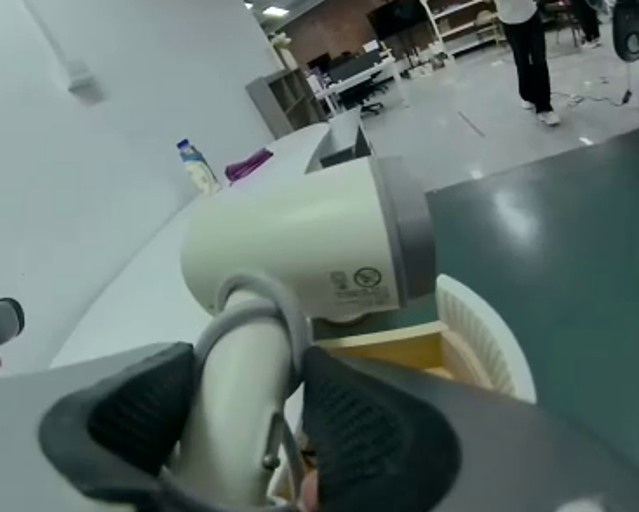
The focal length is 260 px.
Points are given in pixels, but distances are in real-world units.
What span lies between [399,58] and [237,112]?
5453 mm

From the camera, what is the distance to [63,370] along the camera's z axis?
0.051 meters

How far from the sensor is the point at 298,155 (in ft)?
2.220

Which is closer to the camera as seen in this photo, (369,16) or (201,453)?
(201,453)

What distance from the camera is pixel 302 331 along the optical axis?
103 mm

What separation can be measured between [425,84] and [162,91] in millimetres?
4967

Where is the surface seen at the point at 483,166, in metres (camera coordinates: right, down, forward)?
(1.333, -0.658, 1.962)

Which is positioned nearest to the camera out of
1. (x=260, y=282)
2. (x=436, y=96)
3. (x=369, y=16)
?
(x=260, y=282)

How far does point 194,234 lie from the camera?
111 mm

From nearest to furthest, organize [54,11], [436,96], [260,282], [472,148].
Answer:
[260,282] → [54,11] → [472,148] → [436,96]

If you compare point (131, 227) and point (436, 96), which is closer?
point (131, 227)

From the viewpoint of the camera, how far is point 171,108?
836mm

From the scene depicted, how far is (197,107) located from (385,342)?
3.882 feet

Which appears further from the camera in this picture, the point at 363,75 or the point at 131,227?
the point at 363,75

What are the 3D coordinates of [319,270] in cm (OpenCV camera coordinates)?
(0.0, 0.6, 10.5)

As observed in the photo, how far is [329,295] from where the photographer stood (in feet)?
0.357

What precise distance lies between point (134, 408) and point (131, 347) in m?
0.364

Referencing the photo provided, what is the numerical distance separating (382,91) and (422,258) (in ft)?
19.127

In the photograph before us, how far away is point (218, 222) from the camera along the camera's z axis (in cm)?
11.0

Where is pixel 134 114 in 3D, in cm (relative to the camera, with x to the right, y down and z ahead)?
(-63.0, -49.5, 68.2)

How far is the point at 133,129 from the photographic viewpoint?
2.215 feet

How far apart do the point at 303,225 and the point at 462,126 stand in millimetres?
3200

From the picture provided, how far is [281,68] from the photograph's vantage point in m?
1.948
